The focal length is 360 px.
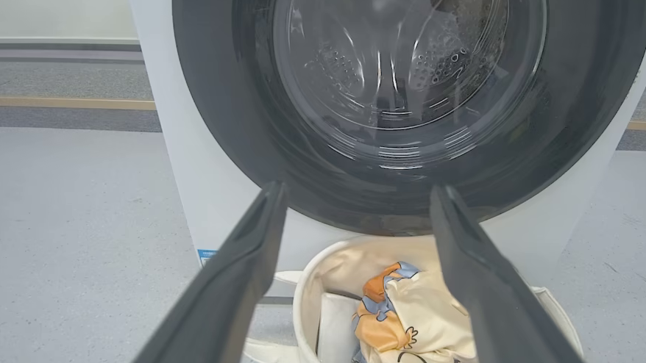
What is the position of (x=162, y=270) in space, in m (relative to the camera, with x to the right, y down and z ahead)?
(-0.315, 0.179, 0.786)

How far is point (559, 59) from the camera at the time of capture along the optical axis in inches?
13.70

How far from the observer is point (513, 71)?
1.265ft

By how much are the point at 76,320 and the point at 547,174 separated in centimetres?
80.4

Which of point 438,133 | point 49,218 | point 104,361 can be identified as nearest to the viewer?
point 438,133

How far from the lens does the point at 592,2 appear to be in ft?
1.012

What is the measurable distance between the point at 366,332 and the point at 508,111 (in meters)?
0.307

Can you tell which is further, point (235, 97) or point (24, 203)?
point (24, 203)

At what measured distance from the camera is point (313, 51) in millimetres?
412

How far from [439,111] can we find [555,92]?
13.4 cm

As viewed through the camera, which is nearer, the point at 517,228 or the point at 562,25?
the point at 562,25

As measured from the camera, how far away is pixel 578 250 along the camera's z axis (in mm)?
771

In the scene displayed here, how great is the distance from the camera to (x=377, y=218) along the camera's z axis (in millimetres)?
489

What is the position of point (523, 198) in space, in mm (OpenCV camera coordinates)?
(256, 24, 437)

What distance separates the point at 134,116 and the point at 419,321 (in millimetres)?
1067

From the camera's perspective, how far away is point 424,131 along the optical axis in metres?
0.459

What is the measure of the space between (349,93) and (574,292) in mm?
630

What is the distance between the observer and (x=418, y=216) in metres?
0.477

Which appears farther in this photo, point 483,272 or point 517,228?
point 517,228

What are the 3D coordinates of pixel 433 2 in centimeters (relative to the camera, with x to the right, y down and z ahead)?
(11.8, -19.0, 36.3)

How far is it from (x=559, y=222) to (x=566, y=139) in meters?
0.196

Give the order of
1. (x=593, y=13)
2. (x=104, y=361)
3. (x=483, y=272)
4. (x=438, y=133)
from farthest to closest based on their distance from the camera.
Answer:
(x=104, y=361) → (x=438, y=133) → (x=593, y=13) → (x=483, y=272)

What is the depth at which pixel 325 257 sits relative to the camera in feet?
1.746
